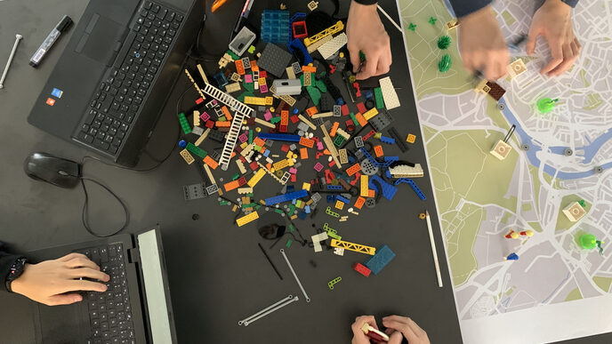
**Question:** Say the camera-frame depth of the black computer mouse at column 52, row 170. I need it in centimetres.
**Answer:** 70.1 centimetres

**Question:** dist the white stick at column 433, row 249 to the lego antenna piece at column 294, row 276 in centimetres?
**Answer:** 24.1 centimetres

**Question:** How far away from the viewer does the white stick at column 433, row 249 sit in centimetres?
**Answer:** 75.2 centimetres

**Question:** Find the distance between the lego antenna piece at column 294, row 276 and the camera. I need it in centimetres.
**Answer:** 72.6 centimetres

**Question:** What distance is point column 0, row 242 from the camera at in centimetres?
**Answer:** 69.7 centimetres

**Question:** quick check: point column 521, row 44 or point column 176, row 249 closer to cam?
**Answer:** Point column 176, row 249

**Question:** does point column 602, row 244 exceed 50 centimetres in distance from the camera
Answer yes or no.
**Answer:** Yes

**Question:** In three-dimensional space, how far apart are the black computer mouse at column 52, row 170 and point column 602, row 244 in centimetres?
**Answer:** 95.2 centimetres

